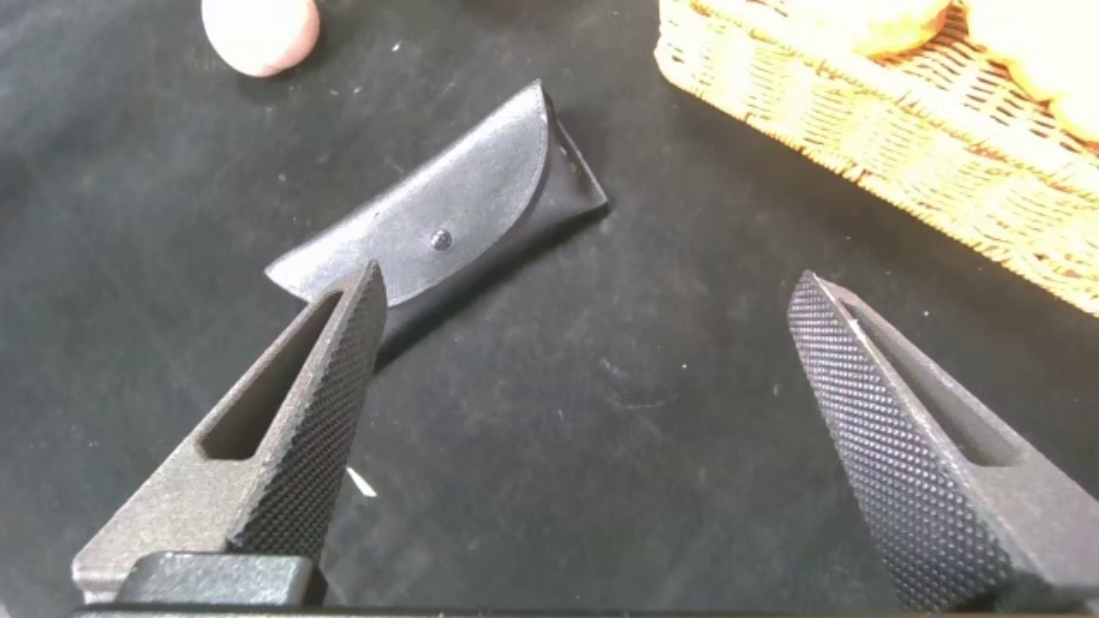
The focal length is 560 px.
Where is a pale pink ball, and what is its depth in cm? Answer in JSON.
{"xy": [261, 31], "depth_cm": 33.8}
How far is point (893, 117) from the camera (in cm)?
21.8
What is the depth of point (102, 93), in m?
0.402
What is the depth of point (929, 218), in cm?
24.9
